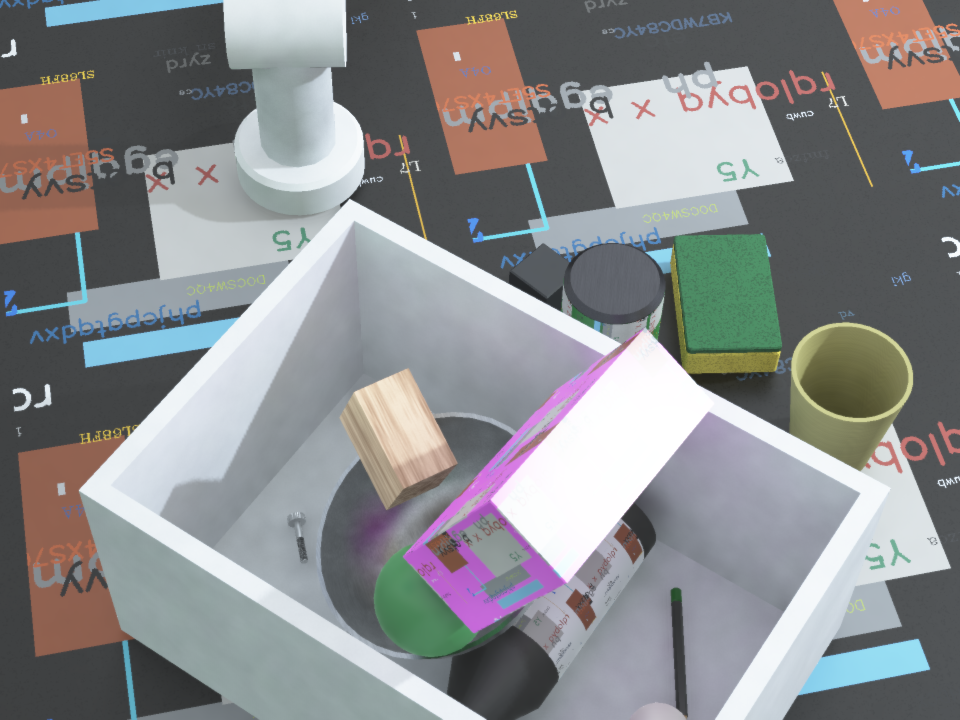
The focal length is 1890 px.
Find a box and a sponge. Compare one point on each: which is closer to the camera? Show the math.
Box: at (559, 483), depth ≈ 99.1 cm
Sponge: at (725, 304), depth ≈ 132.4 cm
Compare the depths: 99.1 < 132.4
Closer: box
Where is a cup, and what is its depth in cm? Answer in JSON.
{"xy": [847, 387], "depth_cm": 128.2}
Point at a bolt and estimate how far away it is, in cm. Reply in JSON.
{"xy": [297, 524], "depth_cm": 123.8}
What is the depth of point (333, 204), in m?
1.402
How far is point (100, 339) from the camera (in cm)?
133.7
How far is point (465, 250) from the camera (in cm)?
138.8
